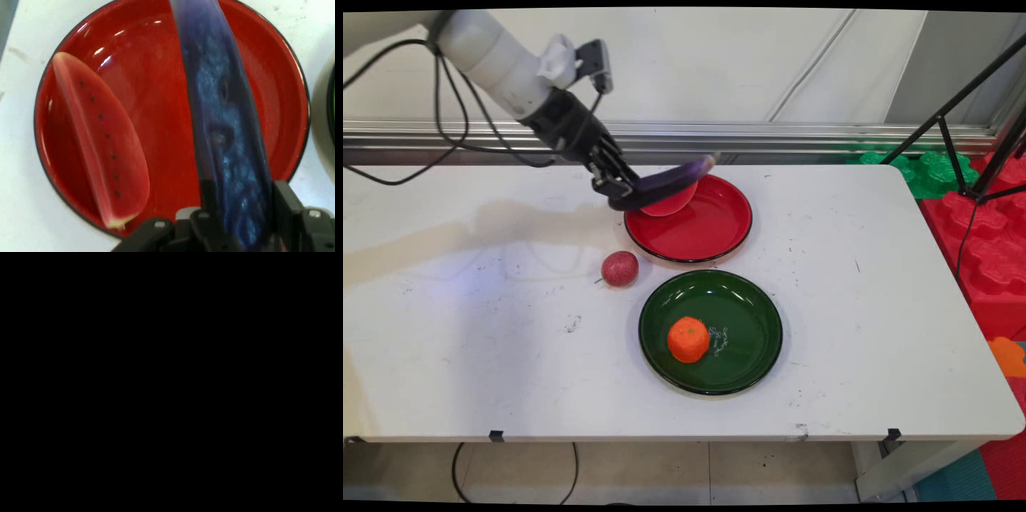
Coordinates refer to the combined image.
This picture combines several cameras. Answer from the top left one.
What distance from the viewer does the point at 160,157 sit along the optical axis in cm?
36.7

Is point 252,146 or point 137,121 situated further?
point 137,121

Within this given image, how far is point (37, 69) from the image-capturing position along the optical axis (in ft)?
1.354

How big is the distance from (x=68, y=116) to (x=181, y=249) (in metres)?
0.210

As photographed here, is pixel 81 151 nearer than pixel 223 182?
No

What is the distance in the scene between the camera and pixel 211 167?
172 millimetres

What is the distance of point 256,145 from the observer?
0.176 meters

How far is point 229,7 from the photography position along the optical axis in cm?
37.1

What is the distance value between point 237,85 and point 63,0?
0.315 metres

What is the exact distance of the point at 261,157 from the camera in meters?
0.175

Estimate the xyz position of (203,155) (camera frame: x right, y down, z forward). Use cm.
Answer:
(1.6, 1.3, 17.6)

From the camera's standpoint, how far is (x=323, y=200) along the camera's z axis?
34.5cm

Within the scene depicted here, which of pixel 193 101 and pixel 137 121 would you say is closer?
pixel 193 101

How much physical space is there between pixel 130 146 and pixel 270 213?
0.187 meters

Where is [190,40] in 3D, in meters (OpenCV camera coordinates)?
(0.011, -0.041, 0.191)

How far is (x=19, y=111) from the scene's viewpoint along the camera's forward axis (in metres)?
0.399

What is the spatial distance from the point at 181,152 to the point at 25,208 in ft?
0.504
